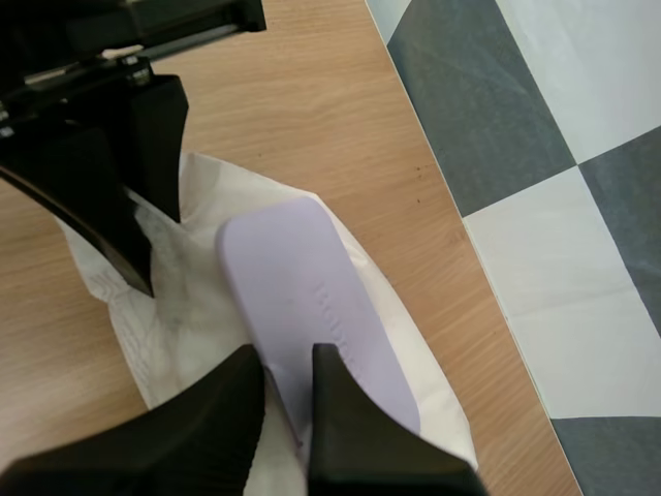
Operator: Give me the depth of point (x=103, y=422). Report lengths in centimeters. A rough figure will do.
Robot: ~18 cm
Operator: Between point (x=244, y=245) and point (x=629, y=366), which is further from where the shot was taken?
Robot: point (x=629, y=366)
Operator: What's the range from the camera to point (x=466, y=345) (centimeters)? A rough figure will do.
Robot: ~27 cm
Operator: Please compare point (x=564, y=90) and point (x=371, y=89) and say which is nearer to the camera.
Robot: point (x=564, y=90)
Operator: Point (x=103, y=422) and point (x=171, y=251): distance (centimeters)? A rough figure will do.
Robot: ~9 cm
